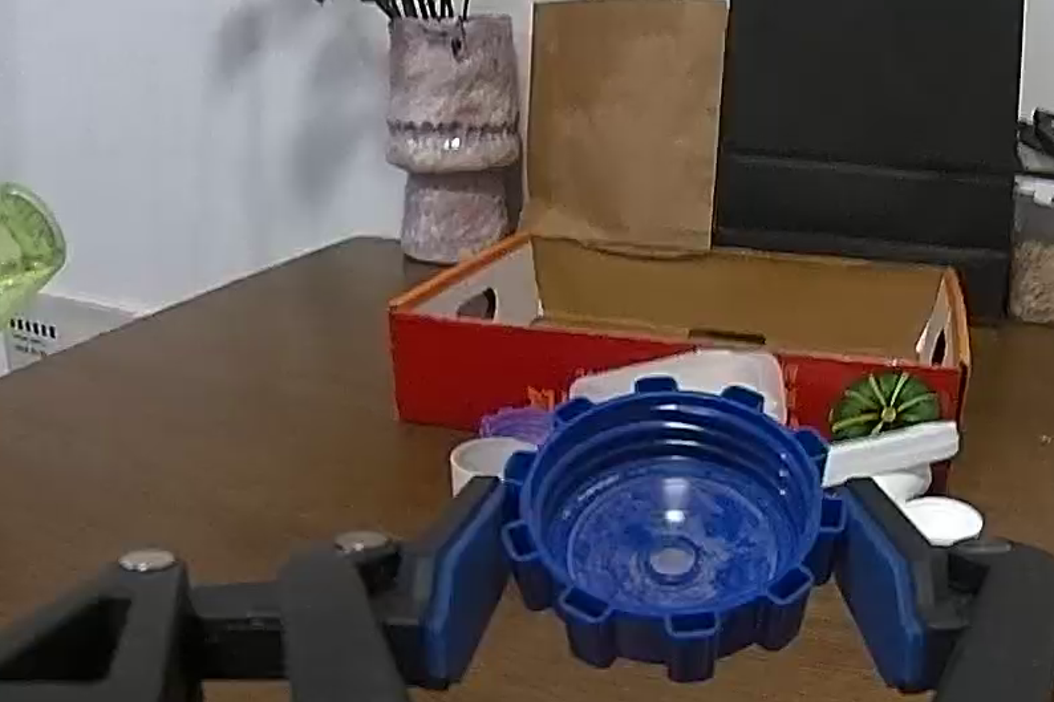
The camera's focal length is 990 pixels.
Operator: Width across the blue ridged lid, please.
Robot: 43 mm
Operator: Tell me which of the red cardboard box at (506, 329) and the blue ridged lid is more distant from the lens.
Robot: The red cardboard box
